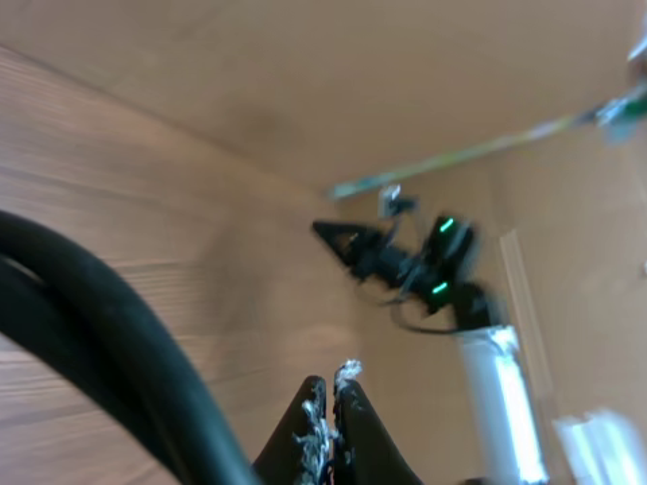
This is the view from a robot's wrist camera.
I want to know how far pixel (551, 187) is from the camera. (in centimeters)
100.3 cm
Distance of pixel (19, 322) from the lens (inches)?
2.5 in
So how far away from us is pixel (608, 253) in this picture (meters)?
0.928 m
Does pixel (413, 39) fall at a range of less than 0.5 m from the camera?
No
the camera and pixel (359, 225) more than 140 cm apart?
No
